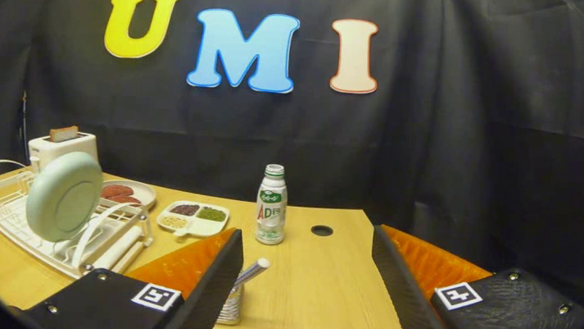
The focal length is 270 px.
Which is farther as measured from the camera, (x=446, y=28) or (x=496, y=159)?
(x=446, y=28)

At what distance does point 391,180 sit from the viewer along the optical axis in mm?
934

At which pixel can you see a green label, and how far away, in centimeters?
(271, 206), 52.9 centimeters

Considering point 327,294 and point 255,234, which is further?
point 255,234

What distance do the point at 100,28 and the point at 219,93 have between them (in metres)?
0.628

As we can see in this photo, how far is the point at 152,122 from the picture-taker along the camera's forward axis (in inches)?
32.61

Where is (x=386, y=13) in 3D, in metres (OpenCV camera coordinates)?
(0.343, -0.627, 0.792)

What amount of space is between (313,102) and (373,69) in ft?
0.842

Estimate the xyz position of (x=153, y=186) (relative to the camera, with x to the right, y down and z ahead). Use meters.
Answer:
(-0.455, 0.098, 0.804)

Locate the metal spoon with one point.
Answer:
[251, 271]

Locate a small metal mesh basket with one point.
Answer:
(230, 307)

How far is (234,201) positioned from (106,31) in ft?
2.881

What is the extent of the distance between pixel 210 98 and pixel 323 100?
14.83 inches

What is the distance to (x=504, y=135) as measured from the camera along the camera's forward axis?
1.787ft

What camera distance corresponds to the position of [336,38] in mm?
812

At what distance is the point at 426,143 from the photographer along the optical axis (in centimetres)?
85.7

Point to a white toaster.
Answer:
(62, 148)

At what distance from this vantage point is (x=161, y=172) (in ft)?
2.856

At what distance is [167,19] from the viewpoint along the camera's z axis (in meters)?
0.744

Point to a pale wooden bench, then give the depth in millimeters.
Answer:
(306, 313), 357 millimeters

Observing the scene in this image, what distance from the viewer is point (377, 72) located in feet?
2.768

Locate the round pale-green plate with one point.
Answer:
(64,196)

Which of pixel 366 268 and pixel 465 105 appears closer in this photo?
pixel 366 268
